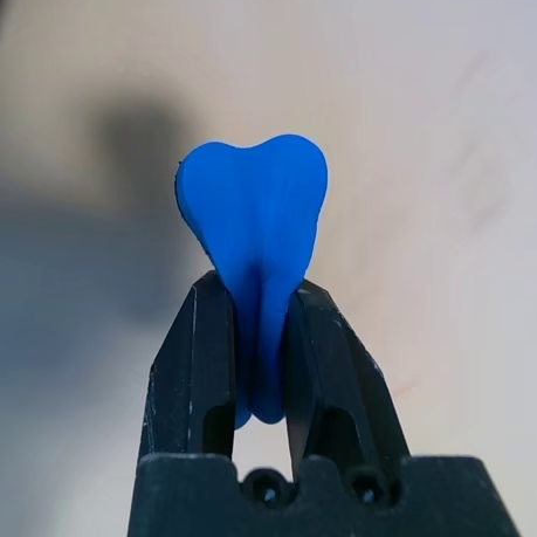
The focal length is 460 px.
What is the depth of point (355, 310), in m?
0.16
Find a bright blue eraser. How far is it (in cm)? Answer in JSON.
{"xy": [256, 215], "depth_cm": 10.1}
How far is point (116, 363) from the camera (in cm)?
13.4
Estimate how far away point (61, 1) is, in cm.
12.9
